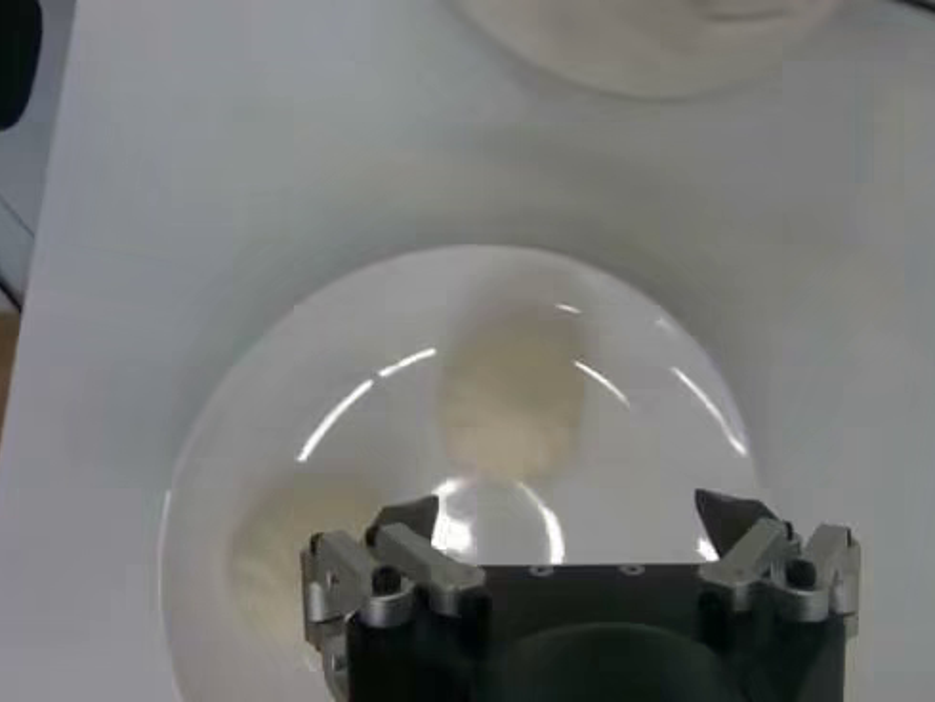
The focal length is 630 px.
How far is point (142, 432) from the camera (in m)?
0.303
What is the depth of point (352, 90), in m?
0.322
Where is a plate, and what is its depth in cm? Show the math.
Location: (481, 378)
Opposite edges: (161, 552), (703, 351)
Size in pixels = √((703 − 161)² + (552 − 351)²) = 578 px
Physical size ≈ 28.3 cm
Depth = focal length × physical size / size in pixels = 630 × 28.3 / 578 = 30.8 cm
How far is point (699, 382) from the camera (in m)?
0.345
